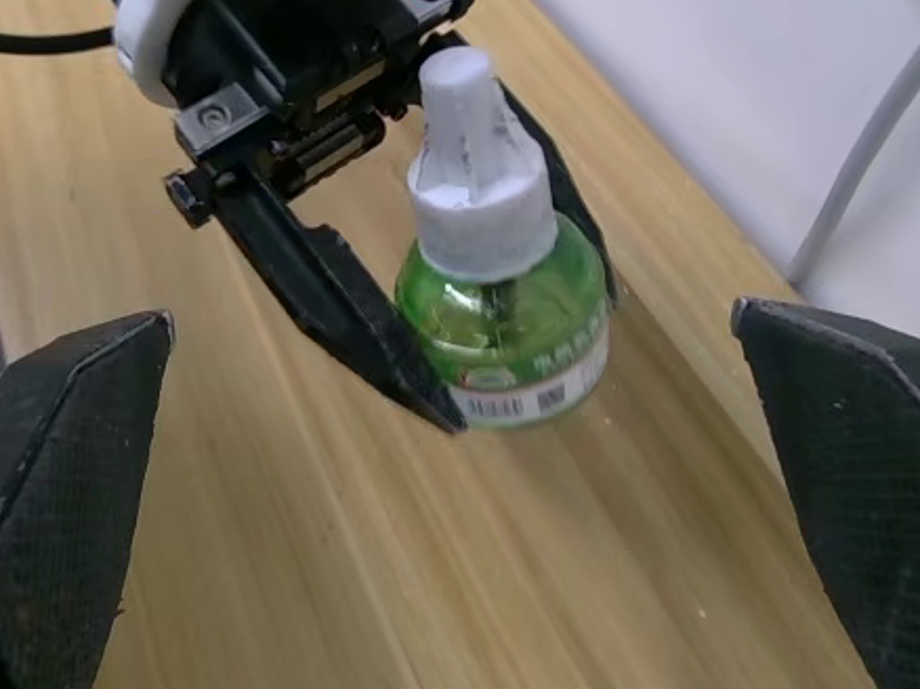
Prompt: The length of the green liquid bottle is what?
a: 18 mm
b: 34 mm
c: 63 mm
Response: c

